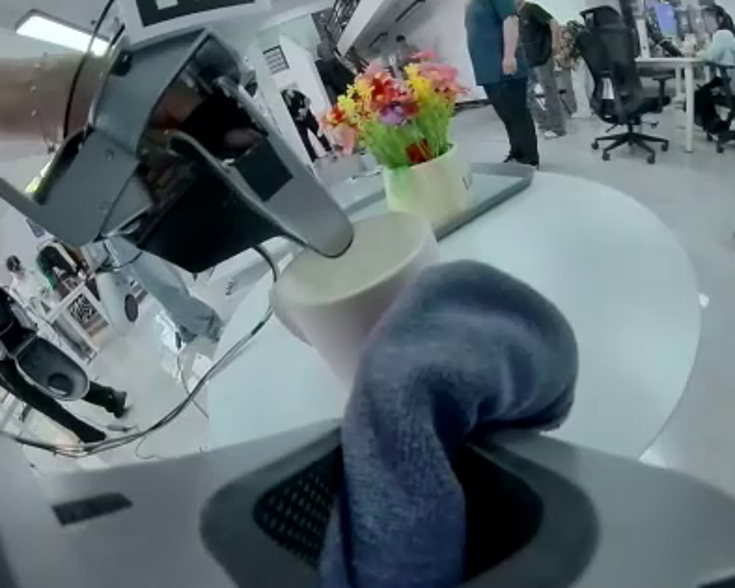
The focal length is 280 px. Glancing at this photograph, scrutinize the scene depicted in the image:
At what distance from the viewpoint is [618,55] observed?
3.338ft

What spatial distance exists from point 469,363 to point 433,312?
0.074 ft

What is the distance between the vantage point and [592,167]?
1565 mm

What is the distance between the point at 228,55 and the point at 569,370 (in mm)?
188

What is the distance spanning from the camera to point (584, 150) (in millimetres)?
1816

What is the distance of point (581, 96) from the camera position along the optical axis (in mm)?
2599

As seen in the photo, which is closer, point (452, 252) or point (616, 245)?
point (616, 245)

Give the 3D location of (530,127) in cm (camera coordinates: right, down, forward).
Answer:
(117.3, -121.4, 165.2)

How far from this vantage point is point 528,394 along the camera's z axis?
0.088 meters

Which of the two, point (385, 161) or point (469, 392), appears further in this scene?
point (385, 161)

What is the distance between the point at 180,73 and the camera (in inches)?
3.32

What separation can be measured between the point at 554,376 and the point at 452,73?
26.5 centimetres

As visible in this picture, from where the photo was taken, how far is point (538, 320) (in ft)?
0.309

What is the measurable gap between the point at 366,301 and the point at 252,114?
0.321 ft

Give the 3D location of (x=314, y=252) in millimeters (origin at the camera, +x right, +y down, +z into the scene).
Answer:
(-30, -23, 157)

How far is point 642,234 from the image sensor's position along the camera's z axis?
0.565 feet

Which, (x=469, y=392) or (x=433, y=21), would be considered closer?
(x=469, y=392)
